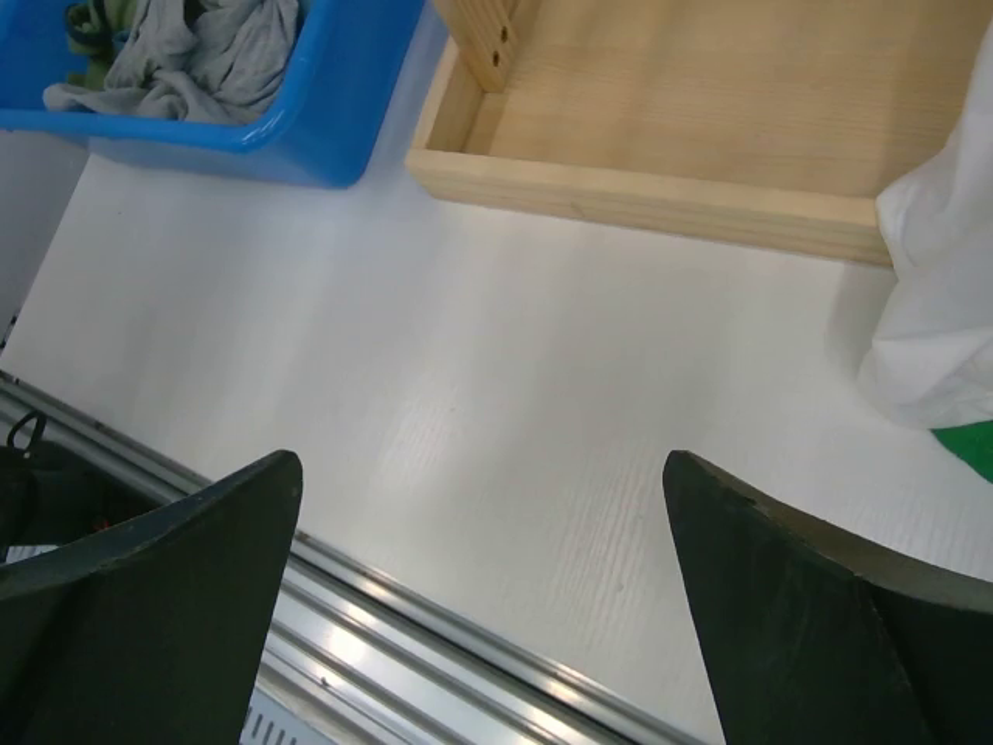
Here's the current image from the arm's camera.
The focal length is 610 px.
- the blue bin at (x=315, y=135) separation from fingertips: 38 centimeters.
